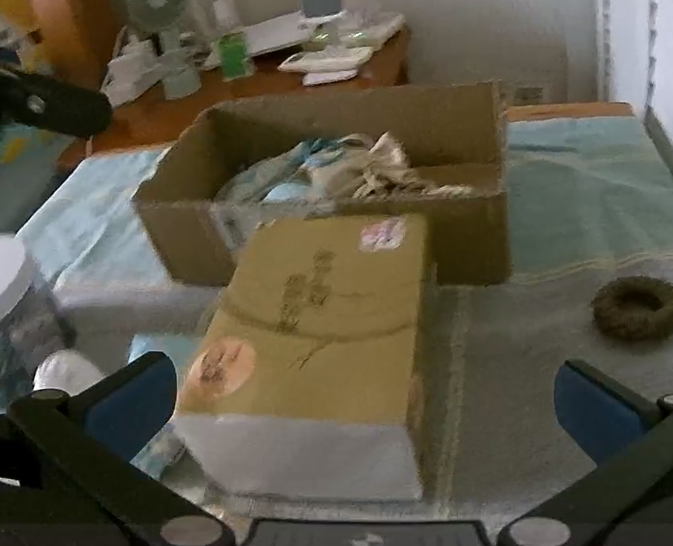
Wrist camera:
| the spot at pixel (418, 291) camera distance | 9.8 in |
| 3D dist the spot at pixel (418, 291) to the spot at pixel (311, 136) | 8.6 in |
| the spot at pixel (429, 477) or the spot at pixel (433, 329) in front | the spot at pixel (429, 477) |
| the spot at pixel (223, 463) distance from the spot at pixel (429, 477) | 3.4 in |
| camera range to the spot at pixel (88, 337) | 14.4 in |
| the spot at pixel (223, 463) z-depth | 9.3 in |
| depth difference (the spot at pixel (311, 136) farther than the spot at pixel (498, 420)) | 7.0 in |
